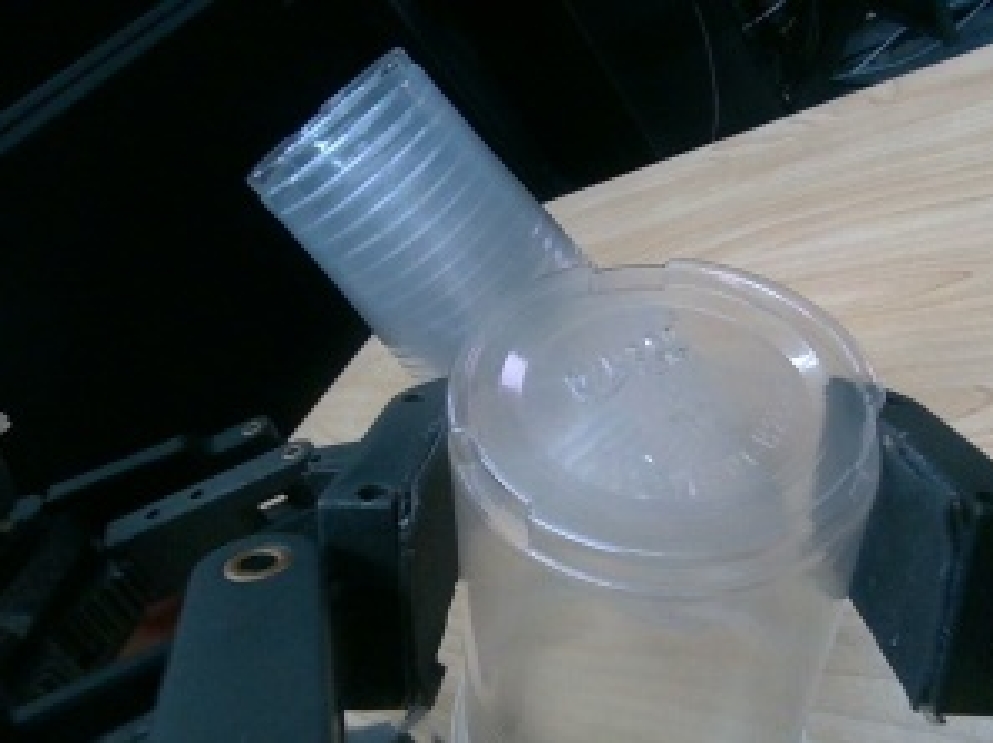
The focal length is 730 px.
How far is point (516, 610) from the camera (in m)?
0.081
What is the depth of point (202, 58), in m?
1.035
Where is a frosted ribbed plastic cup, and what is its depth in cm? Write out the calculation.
Pixel: (386, 185)
Edge pixels: (339, 286), (489, 154)
Size in pixels = sqrt((489 - 339)^2 + (286 - 154)^2) = 200 px
Actual size ≈ 4.9 cm
Depth = focal length * actual size / size in pixels = 730 * 4.9 / 200 = 17.9 cm
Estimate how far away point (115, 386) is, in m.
0.995
